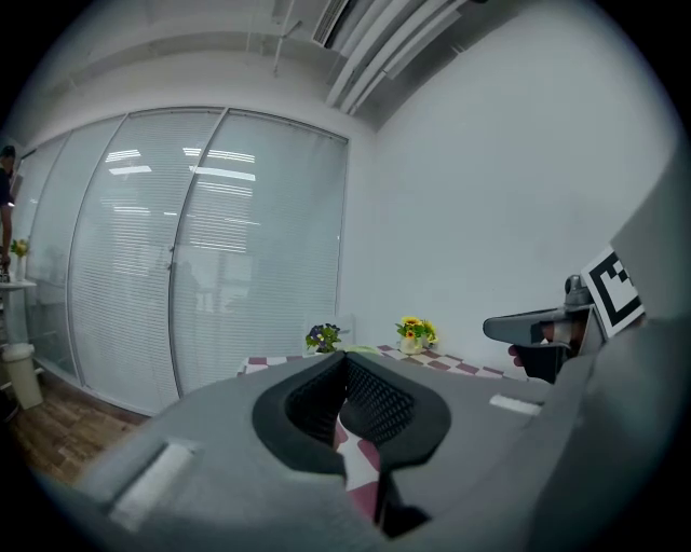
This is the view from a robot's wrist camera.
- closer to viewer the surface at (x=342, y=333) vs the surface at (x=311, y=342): surface at (x=311, y=342)
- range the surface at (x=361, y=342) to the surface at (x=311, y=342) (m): 0.77
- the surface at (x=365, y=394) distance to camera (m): 0.08
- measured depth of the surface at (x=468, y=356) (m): 0.54
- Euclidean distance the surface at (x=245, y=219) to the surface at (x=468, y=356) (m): 1.36
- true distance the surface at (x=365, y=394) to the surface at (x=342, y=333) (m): 1.04
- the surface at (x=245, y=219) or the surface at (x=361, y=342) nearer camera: surface at (x=245, y=219)
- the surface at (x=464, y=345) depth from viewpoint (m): 0.57
